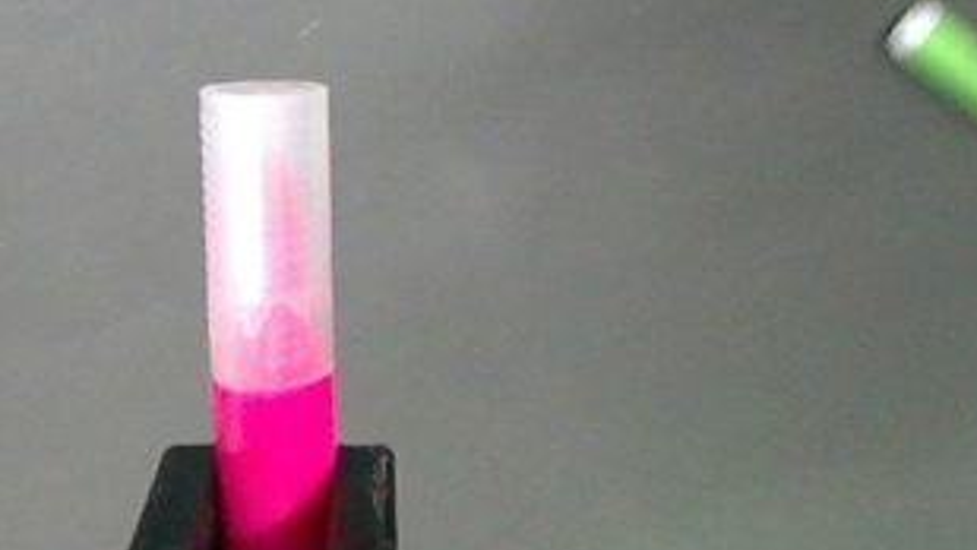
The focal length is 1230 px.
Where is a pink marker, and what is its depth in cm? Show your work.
Location: (260, 128)
Endpoints: (220, 469), (334, 466)
Size in pixels = √((334 − 220)² + (469 − 466)²) = 114 px
Real size ≈ 1.4 cm
Distance = focal length × real size / size in pixels = 1230 × 1.4 / 114 = 15.1 cm
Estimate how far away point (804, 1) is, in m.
0.432
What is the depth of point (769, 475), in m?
0.517
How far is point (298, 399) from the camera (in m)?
0.145
